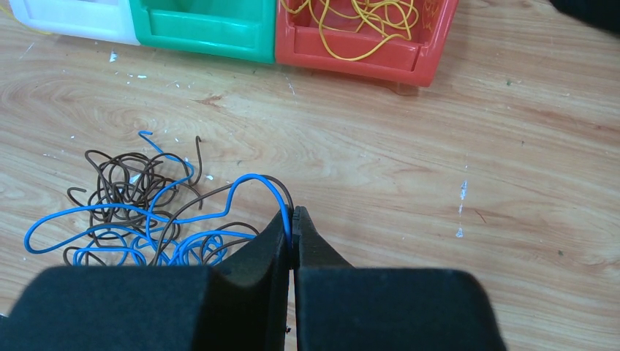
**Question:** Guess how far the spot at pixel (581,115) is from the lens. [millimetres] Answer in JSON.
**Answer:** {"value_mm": 240}

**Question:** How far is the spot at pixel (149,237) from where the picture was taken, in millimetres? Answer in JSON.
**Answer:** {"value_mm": 230}

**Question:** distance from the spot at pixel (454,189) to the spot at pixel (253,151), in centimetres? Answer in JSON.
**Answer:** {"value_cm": 15.5}

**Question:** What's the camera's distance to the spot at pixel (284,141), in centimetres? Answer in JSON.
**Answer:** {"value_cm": 25.3}

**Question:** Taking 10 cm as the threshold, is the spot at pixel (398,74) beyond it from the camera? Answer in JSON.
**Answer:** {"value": true}

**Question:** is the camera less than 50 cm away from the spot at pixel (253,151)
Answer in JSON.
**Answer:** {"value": true}

